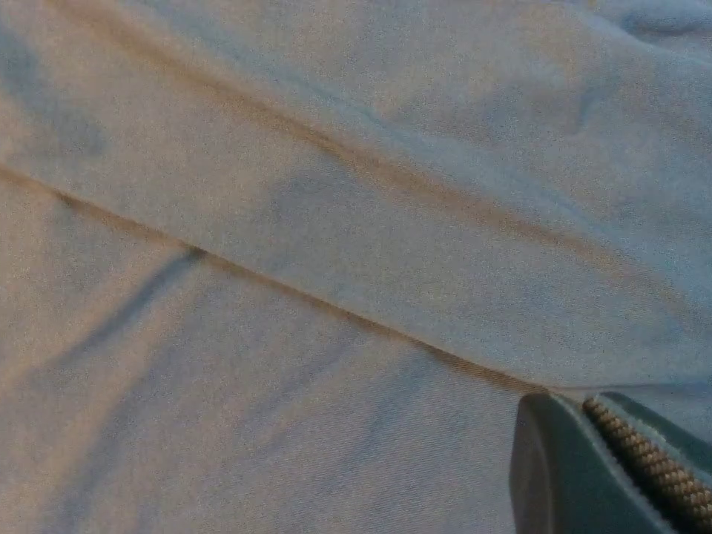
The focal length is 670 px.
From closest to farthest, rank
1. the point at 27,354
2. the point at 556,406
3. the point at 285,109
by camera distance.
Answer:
the point at 556,406, the point at 27,354, the point at 285,109

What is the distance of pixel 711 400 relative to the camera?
1.000 feet

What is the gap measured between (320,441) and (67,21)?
0.642ft

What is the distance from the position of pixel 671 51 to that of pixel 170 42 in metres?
0.23

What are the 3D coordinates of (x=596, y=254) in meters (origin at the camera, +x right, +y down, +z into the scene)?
(0.106, -0.006, 0.304)

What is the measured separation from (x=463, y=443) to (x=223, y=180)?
145 millimetres

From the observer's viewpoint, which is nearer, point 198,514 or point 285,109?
point 198,514

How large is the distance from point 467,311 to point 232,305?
0.324 ft

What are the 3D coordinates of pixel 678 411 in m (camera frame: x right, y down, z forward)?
(0.140, 0.063, 0.300)

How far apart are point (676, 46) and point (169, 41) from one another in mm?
229

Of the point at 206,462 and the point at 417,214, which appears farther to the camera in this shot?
the point at 417,214

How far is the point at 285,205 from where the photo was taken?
274 millimetres

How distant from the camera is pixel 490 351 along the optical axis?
0.28 meters

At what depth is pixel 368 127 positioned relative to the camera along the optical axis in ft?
0.94

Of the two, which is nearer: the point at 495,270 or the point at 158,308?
the point at 158,308

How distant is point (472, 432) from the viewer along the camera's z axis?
27.8cm

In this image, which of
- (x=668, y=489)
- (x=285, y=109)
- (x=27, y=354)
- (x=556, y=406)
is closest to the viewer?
(x=668, y=489)

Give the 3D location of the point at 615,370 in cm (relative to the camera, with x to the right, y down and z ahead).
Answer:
(11.1, 4.5, 29.6)

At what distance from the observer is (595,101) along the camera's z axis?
1.024 feet

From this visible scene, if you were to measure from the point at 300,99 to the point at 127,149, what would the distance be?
0.242ft

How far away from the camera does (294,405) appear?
0.863 feet

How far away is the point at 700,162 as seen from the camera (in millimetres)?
324

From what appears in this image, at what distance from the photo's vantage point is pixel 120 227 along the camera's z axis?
0.26 m
